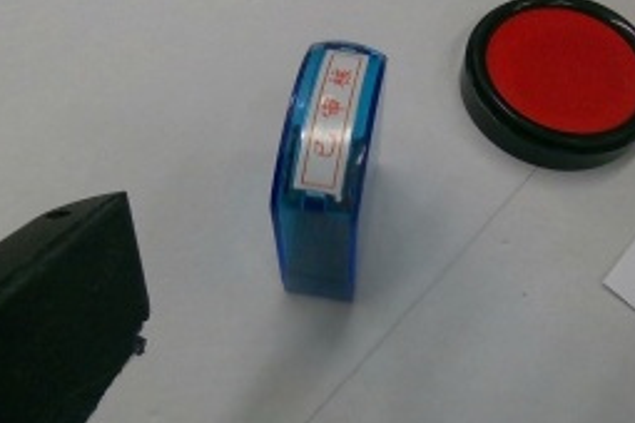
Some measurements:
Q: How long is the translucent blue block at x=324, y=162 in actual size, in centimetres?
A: 6.8cm
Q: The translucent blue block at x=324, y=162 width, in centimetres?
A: 1.8cm
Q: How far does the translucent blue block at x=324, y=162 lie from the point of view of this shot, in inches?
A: 4.5in
